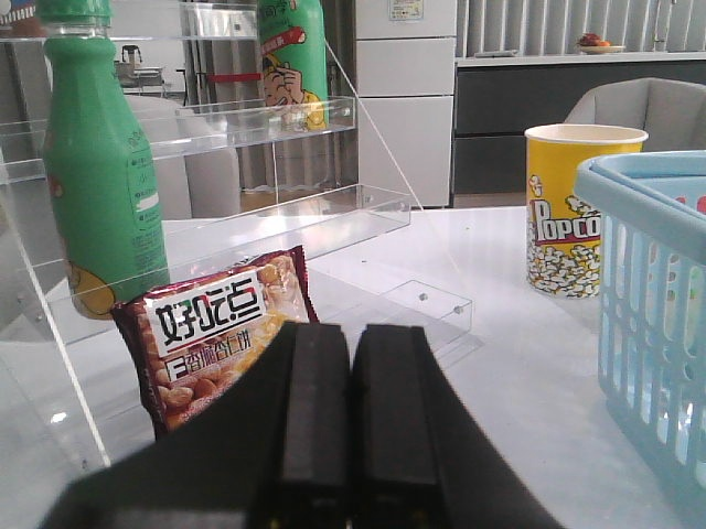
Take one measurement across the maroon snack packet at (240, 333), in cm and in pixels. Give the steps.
Physical size ≈ 13.0 cm
Edge pixels: (137, 369), (313, 309)
Size in pixels = √((313 − 137)² + (369 − 309)²) = 186 px
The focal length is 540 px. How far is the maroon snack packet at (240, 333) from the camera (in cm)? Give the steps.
Distance = focal length × physical size ÷ size in pixels = 540 × 13.0 ÷ 186 = 37.7 cm
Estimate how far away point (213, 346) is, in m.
0.352
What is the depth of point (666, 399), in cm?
33.5
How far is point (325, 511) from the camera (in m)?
0.072
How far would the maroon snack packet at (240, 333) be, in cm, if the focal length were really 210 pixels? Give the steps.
Distance = focal length × physical size ÷ size in pixels = 210 × 13.0 ÷ 186 = 14.7 cm
